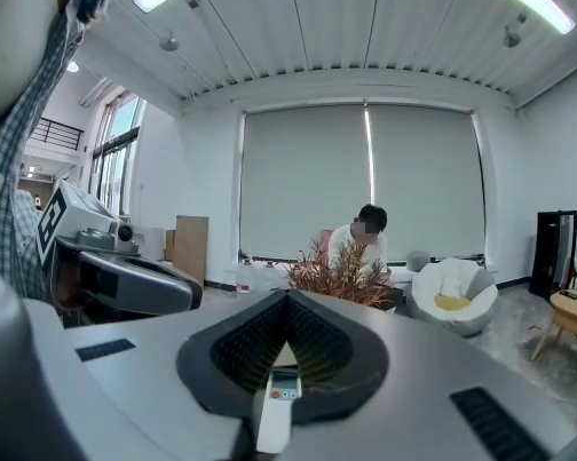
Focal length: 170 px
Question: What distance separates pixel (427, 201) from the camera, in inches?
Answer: 71.6 in

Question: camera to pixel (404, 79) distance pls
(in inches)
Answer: 57.8 in

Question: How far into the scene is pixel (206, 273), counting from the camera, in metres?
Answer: 2.330 m

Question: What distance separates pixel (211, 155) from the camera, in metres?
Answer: 2.236 m

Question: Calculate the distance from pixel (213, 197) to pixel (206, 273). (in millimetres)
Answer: 1089 mm

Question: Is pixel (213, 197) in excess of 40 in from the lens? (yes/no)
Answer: yes

